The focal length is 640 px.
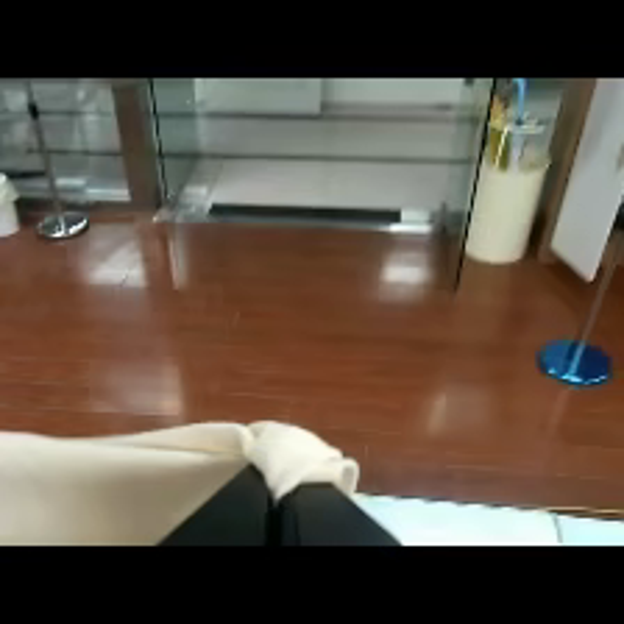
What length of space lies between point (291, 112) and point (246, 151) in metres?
0.129

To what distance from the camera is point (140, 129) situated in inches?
52.87

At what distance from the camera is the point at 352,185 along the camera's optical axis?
4.553 ft

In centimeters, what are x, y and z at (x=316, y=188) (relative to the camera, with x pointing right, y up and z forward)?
(10.0, 35.1, 140.6)

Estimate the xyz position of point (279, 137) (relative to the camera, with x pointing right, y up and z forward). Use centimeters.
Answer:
(2.0, 44.8, 136.5)

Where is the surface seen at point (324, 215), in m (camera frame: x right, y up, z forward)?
(0.117, 0.286, 1.385)

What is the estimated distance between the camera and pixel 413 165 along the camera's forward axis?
1.342 metres

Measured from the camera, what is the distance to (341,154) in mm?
1357

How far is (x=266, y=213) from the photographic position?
4.578 feet

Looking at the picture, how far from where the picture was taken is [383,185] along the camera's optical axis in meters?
1.375

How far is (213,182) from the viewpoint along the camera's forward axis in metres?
1.430

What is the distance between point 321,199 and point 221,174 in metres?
0.230

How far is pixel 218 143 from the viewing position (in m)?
1.389

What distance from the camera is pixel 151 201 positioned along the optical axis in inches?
56.99
